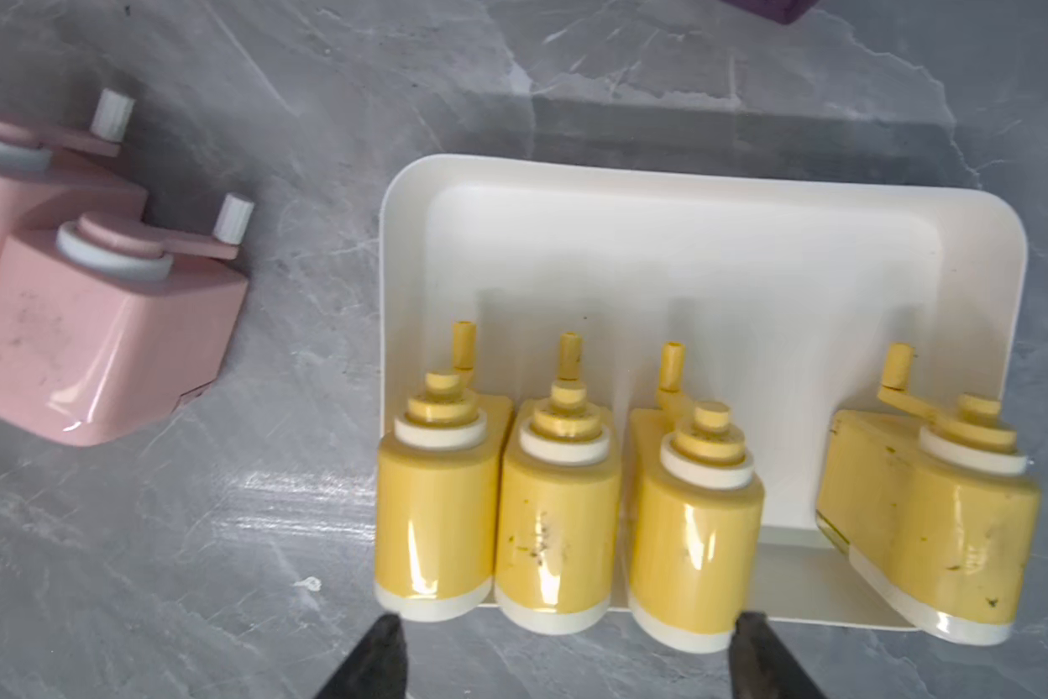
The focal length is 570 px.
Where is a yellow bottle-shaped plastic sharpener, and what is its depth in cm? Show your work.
Position in the image: (444, 441)
Edges: (378, 463), (498, 478)
Size in the image = sqrt((498 - 378)^2 + (478 - 463)^2) = 121 px
True size ≈ 4.3 cm
Depth = focal length * true size / size in the image = 570 * 4.3 / 121 = 20.3 cm
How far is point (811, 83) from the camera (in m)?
0.265
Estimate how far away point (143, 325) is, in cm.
20.6
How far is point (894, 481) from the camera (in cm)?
22.9
